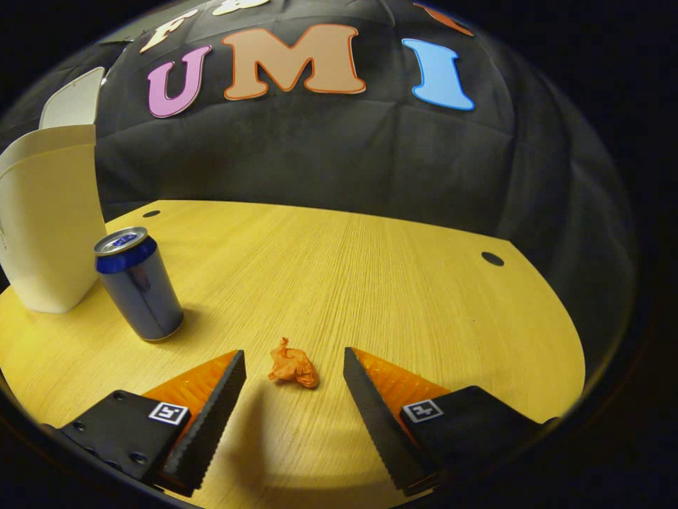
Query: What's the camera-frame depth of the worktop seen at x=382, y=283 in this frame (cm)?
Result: About 30 centimeters from the camera.
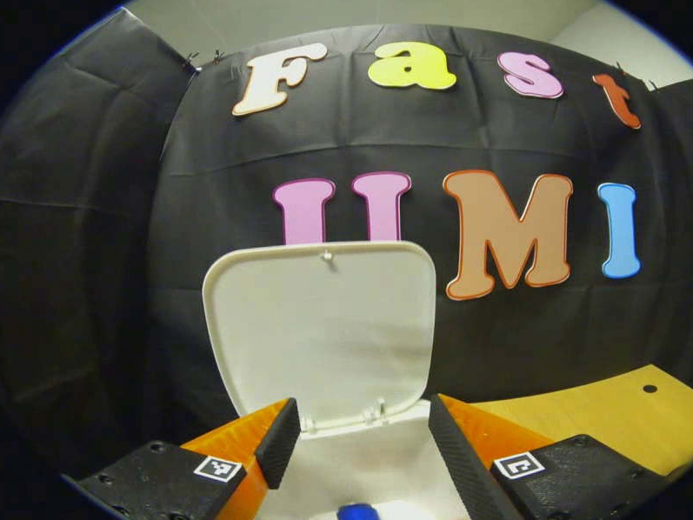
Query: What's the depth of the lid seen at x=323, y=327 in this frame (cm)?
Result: About 21 centimeters from the camera.
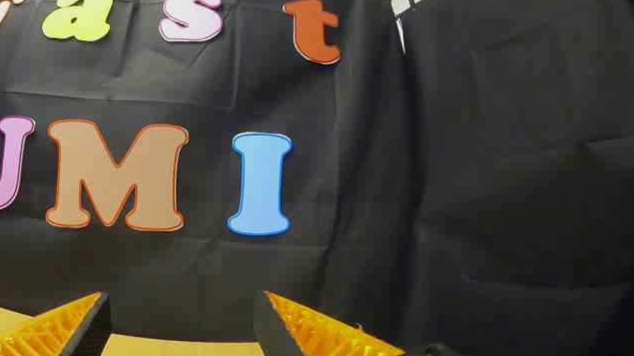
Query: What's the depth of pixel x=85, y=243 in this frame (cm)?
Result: About 64 centimeters from the camera.
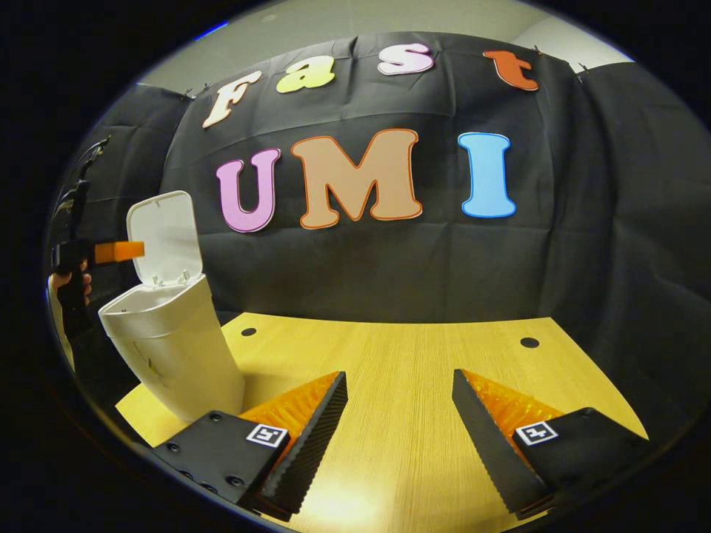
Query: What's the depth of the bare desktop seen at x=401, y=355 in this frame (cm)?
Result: About 54 centimeters from the camera.
